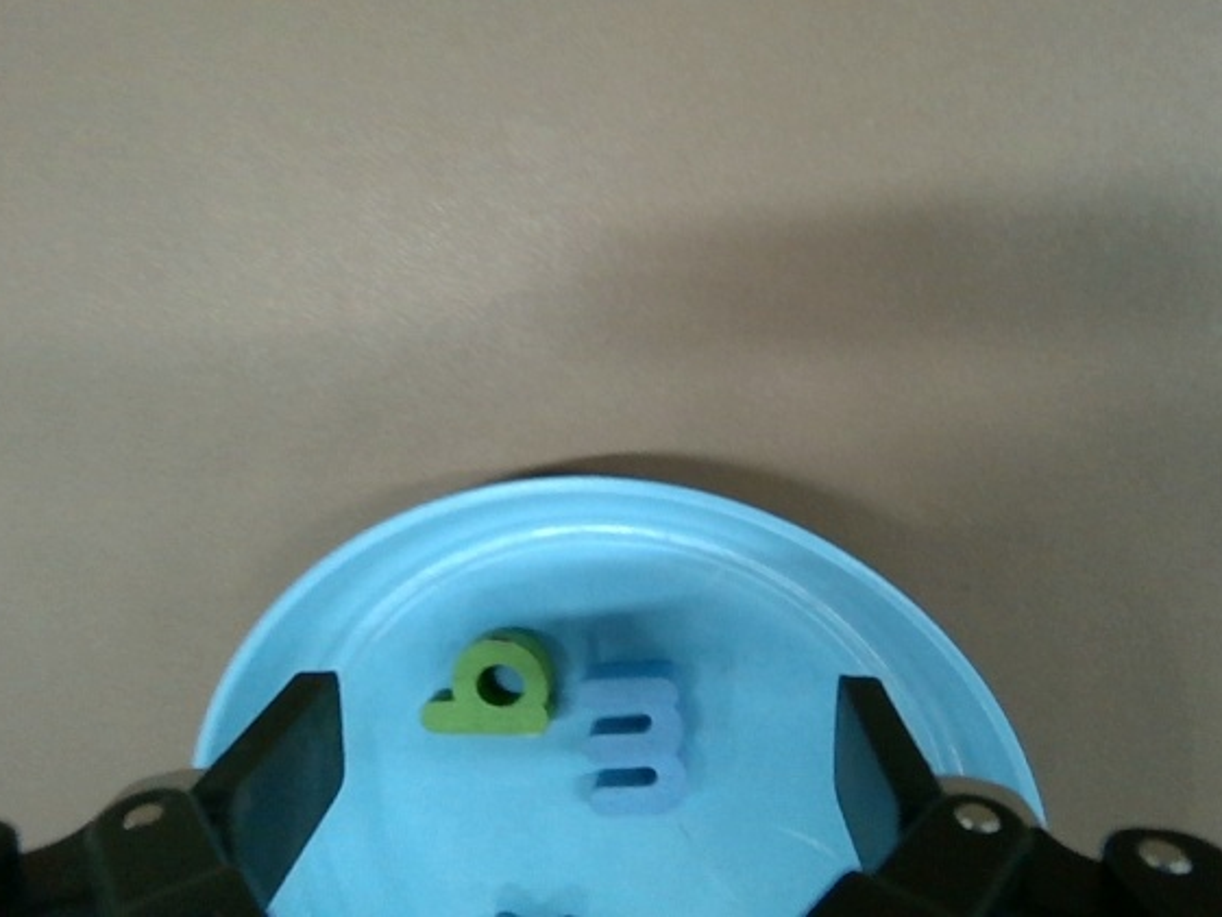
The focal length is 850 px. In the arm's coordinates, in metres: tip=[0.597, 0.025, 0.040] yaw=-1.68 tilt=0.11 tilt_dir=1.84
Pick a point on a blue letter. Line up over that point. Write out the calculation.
Blue letter: pixel (639, 735)
Spot straight below the gripper: (616, 637)
Error right in the picture ≈ 0.005 m
Error up in the picture ≈ -0.023 m
Picture right, in the arm's axes = (cos(yaw), sin(yaw)) = (cos(-1.68), sin(-1.68)) = (-0.109, -0.994)
Picture up, in the arm's axes = (-sin(yaw), cos(yaw)) = (0.994, -0.109)
Move = error right × picture right + error up × picture up = 0.005 × (-0.109, -0.994) + (-0.023) × (0.994, -0.109) = (-0.023, -0.002) m
New position = tip + move = (0.597, 0.025) + (-0.023, -0.002) = (0.574, 0.023) m
Length of the move = √((-0.023)² + (-0.002)²) = 0.023 m
Lined up before the move (within 0.02 m)? 0.023 ≥ 0.02, so no
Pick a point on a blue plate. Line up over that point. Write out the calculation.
Blue plate: pixel (332, 602)
Spot straight below the gripper: (616, 637)
Error right in the picture ≈ -0.066 m
Error up in the picture ≈ 0.012 m
Picture right, in the arm's axes = (cos(yaw), sin(yaw)) = (cos(-1.68), sin(-1.68)) = (-0.109, -0.994)
Picture up, in the arm's axes = (-sin(yaw), cos(yaw)) = (0.994, -0.109)
Move = error right × picture right + error up × picture up = -0.066 × (-0.109, -0.994) + 0.012 × (0.994, -0.109) = (0.019, 0.064) m
New position = tip + move = (0.597, 0.025) + (0.019, 0.064) = (0.616, 0.089) m
Length of the move = √(0.019² + 0.064²) = 0.067 m
Lined up before the move (within 0.02 m)? 0.067 ≥ 0.02, so no
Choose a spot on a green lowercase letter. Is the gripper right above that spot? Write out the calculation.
Green lowercase letter: pixel (495, 685)
Spot straight below the gripper: (616, 637)
Error right in the picture ≈ -0.030 m
Error up in the picture ≈ -0.012 m
Picture right, in the arm's axes = (cos(yaw), sin(yaw)) = (cos(-1.68), sin(-1.68)) = (-0.109, -0.994)
Picture up, in the arm's axes = (-sin(yaw), cos(yaw)) = (0.994, -0.109)
Move = error right × picture right + error up × picture up = -0.030 × (-0.109, -0.994) + (-0.012) × (0.994, -0.109) = (-0.009, 0.031) m
New position = tip + move = (0.597, 0.025) + (-0.009, 0.031) = (0.588, 0.056) m
Length of the move = √((-0.009)² + 0.031²) = 0.032 m
Lined up (within 0.02 m)? 0.032 ≥ 0.02, so no
